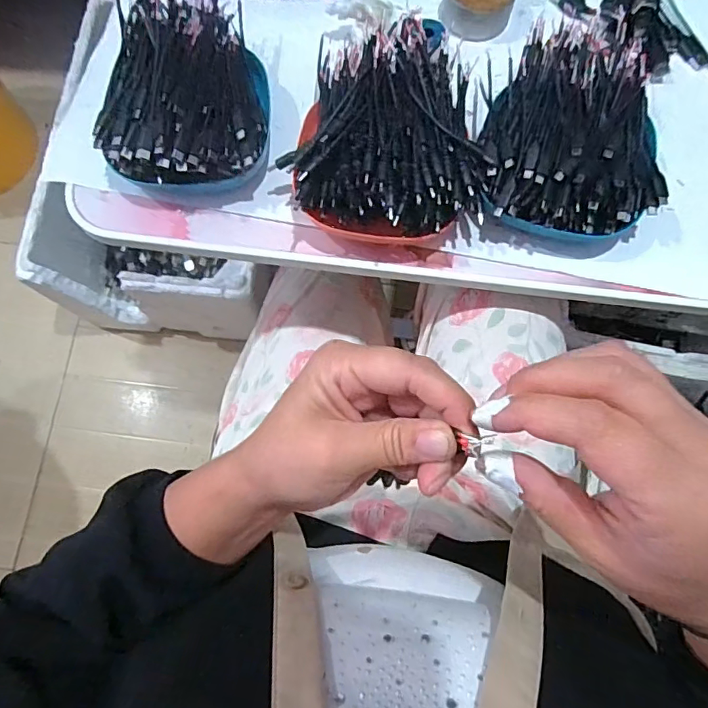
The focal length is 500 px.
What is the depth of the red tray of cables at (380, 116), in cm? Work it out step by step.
Edges: (402, 16), (402, 241)
Real size ≈ 18.1 cm
Apparent size = 241 - 16 = 225 px
Distance = focal length · real size / apparent size = 500 · 18.1 / 225 = 40.2 cm
